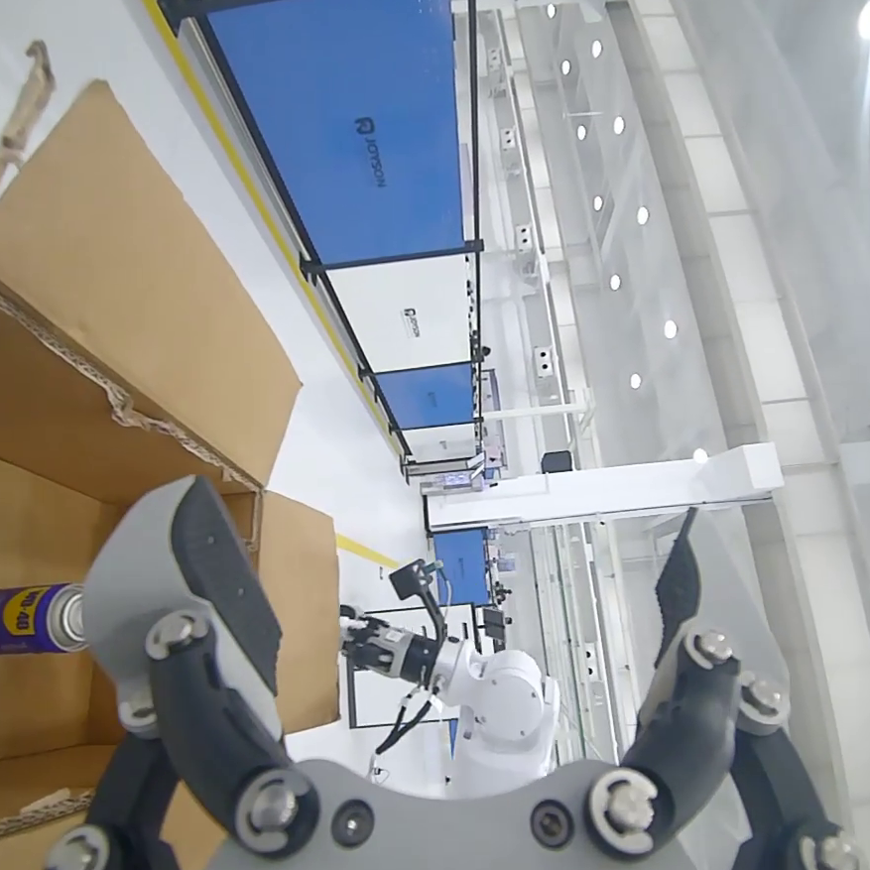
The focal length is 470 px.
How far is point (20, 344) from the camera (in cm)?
23.4
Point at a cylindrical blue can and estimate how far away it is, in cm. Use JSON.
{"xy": [9, 619], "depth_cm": 28.2}
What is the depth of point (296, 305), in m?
2.84
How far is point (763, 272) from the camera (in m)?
6.00
